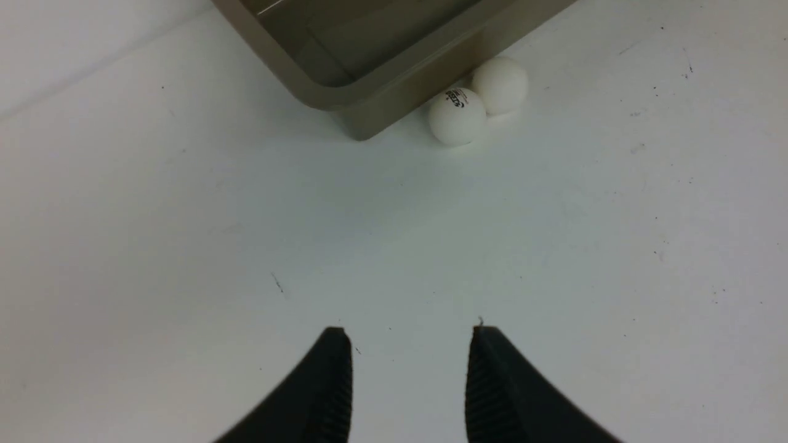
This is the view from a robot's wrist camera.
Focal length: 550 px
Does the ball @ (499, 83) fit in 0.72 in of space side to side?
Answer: no
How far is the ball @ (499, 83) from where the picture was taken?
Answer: 0.386 m
